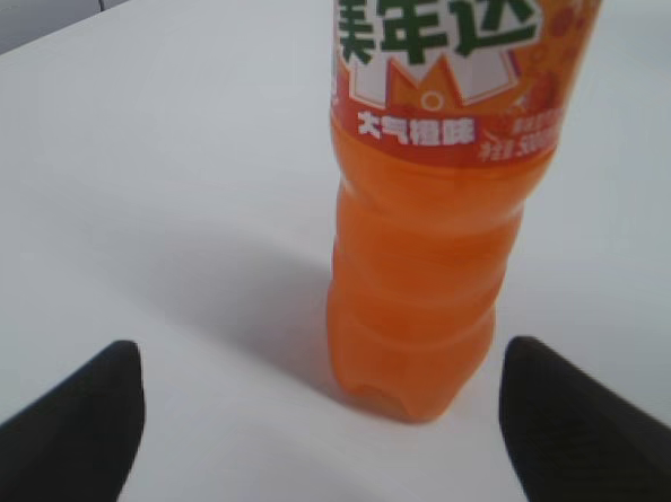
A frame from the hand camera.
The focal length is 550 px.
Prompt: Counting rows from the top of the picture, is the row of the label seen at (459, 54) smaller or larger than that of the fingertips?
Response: smaller

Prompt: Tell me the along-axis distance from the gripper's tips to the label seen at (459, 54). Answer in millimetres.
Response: roughly 13 millimetres

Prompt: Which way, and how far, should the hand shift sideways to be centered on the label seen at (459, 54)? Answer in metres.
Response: right 0.026 metres

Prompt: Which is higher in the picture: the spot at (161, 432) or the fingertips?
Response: the fingertips

